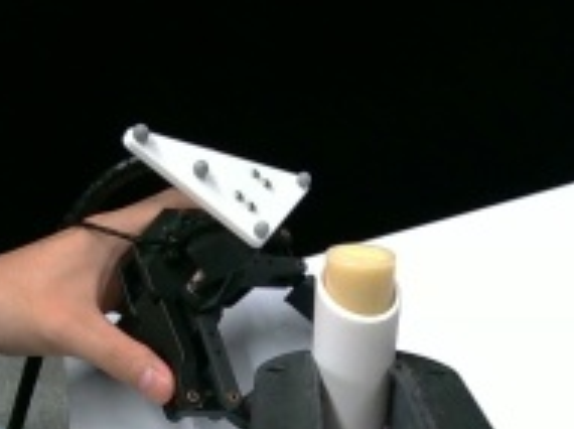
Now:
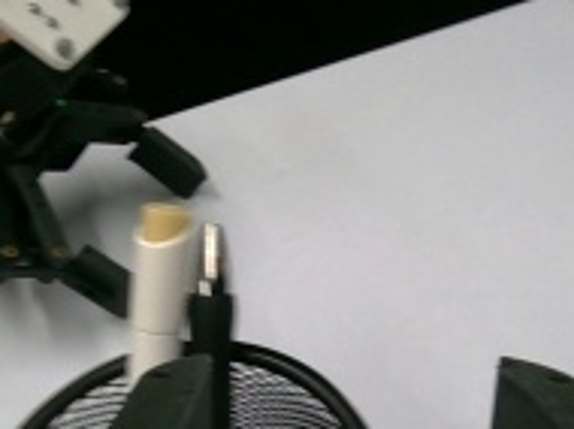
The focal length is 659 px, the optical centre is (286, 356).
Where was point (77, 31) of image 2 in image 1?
[270, 213]
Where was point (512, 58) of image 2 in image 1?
out of view
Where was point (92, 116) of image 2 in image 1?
[262, 267]
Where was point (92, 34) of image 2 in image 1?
[281, 214]
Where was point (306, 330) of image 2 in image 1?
out of view
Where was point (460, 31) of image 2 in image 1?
out of view
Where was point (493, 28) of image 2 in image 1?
out of view
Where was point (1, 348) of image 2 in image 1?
out of view
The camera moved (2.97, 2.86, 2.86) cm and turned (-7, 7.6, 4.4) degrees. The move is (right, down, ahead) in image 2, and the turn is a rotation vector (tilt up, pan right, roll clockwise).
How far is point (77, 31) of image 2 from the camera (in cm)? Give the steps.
Same point in image 1: (270, 213)
Lens distortion: small
With the camera's turn undone = (270, 213) rotated by (7, -7.6, -4.4) degrees = (165, 129)
Shift in y = 129 - 31 = 98 px
Pixels from centre = 129 - 356 = -227 px
Depth = (focal length · move down - pixels from centre · move ahead) / shift = (659 · 2.86 - (-227) · 2.86) / 98 = (1884.74 - (-649.22)) / 98 = 2533.96 / 98 = 25.9 cm
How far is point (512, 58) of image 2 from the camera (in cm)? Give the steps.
Same point in image 1: out of view, so can't triangulate
Estimated depth ≈ 44.5 cm
